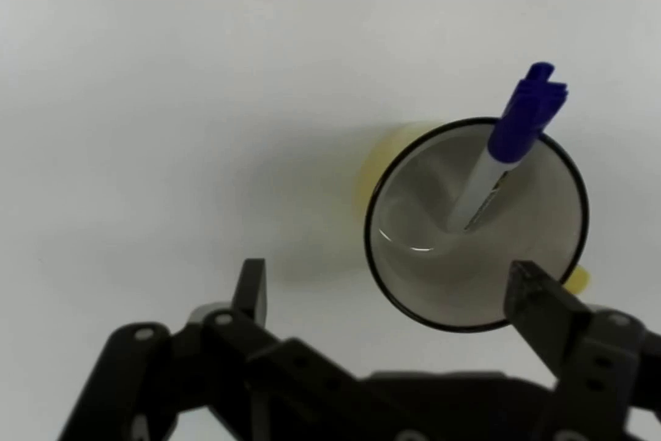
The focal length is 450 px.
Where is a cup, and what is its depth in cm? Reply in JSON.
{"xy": [439, 271], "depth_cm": 26.5}
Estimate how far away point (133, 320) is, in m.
0.30
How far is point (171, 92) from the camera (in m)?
0.26
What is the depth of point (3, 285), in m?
0.30
